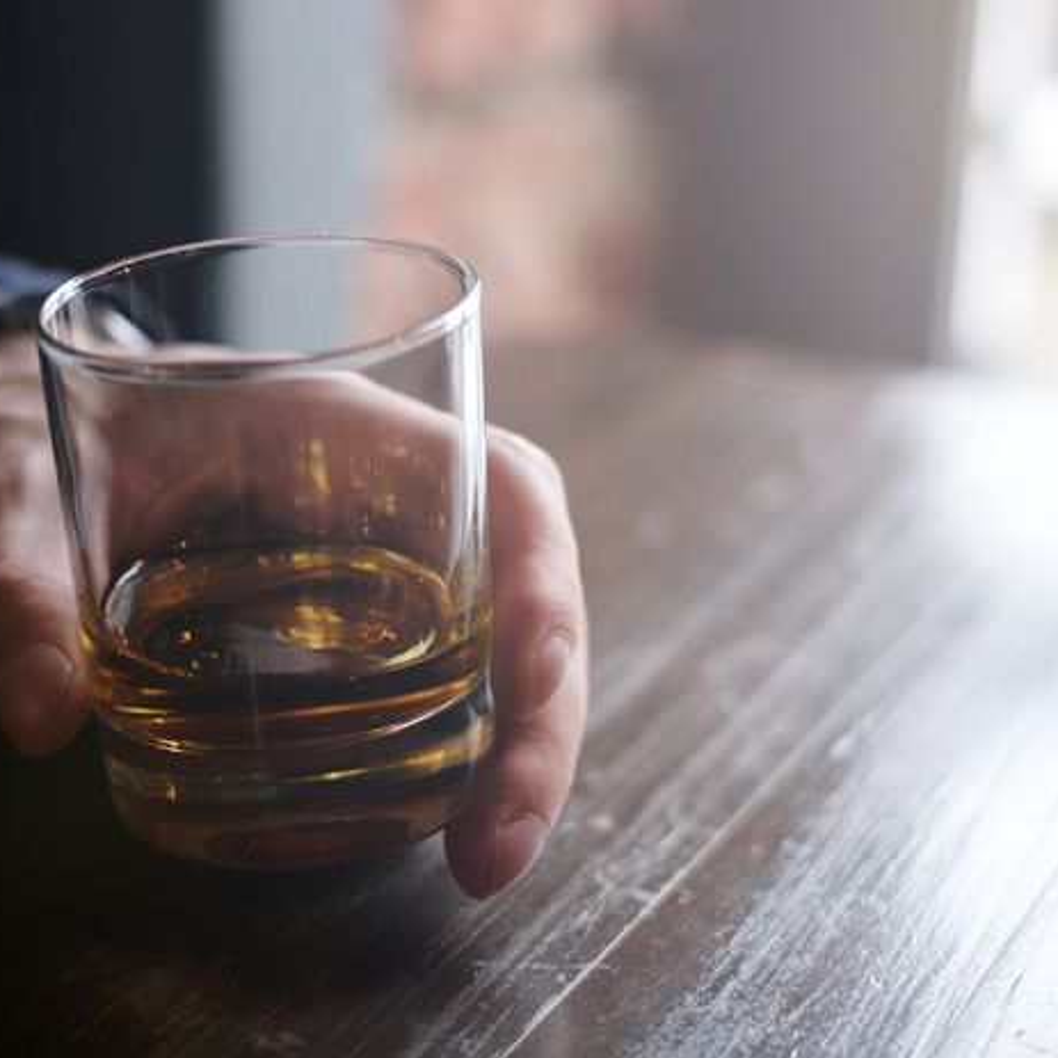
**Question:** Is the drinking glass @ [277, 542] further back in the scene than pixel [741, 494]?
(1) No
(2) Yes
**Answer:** 1

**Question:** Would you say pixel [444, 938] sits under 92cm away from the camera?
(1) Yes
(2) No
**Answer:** 1

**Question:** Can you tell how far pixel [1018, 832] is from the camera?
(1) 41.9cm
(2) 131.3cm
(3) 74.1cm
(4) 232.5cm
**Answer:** 1

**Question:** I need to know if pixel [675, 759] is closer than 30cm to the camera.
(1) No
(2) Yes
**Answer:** 1

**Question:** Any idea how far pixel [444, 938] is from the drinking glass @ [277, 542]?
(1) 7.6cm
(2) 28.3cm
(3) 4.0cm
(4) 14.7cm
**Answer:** 1

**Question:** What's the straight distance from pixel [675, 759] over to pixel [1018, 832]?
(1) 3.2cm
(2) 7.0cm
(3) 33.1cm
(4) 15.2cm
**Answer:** 2

